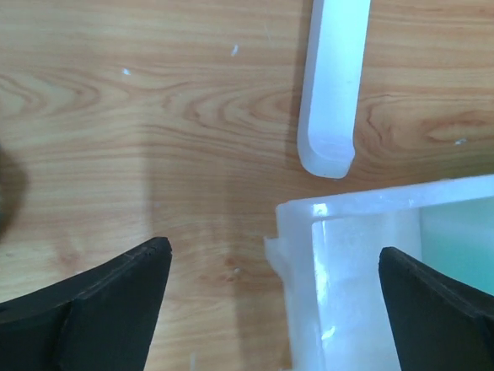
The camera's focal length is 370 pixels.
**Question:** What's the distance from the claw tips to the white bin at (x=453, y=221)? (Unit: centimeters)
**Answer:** Approximately 12.7 cm

